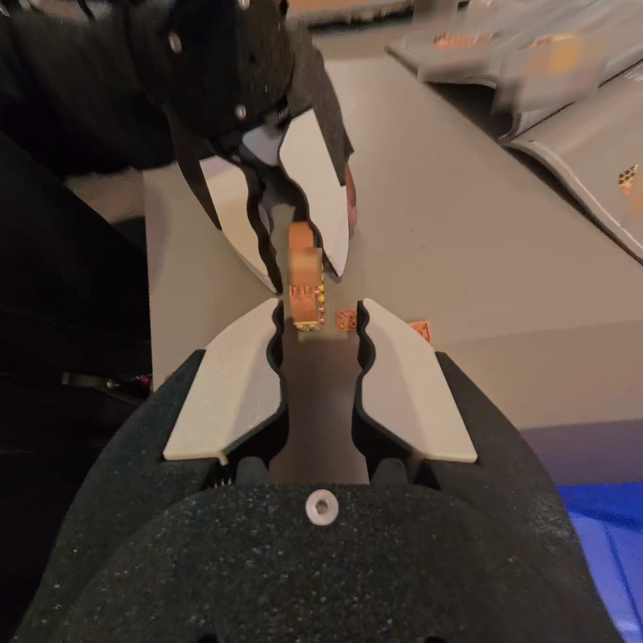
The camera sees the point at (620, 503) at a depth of 100 mm.
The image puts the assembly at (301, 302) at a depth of 170 mm.
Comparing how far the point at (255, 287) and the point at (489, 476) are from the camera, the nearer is the point at (489, 476).
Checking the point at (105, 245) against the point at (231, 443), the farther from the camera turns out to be the point at (105, 245).
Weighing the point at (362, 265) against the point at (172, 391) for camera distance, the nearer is the point at (172, 391).
